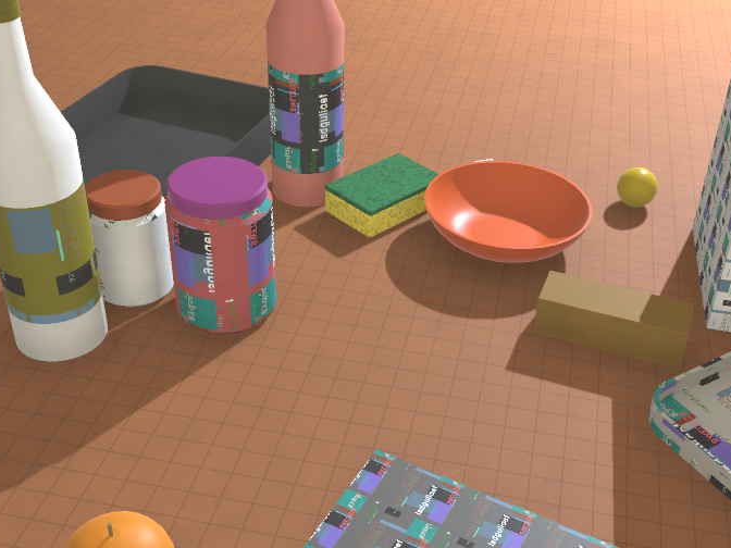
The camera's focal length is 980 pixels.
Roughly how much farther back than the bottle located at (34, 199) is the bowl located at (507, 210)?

11.5 inches.

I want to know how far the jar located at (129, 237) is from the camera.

33.0 inches.

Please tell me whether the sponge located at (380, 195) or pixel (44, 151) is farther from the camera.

The sponge located at (380, 195).

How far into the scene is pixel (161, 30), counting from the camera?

55.7 inches.

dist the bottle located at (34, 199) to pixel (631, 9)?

43.9 inches.

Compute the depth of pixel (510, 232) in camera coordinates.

39.2 inches.

